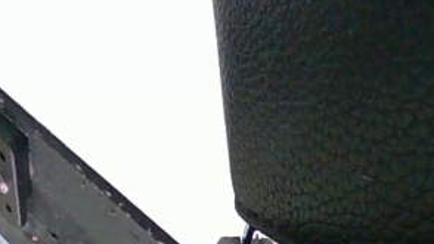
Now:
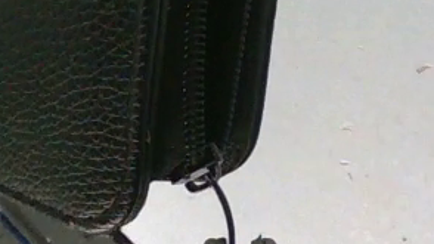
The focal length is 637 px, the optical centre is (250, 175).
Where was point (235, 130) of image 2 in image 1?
moved
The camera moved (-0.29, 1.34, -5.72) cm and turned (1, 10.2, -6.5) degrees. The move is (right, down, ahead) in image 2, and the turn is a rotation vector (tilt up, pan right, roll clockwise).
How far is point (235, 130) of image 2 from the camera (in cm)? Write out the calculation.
In image 1: it moved, so can't triangulate
Depth ≈ 14.3 cm
